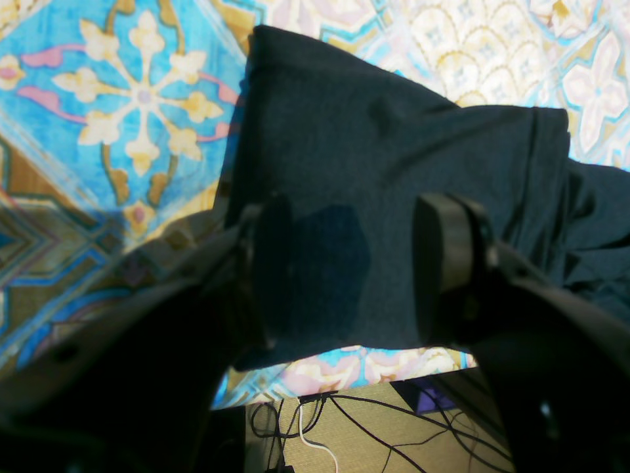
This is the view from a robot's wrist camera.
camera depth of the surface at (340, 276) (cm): 18.3
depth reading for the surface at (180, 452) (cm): 8.0
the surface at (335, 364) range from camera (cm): 21.6
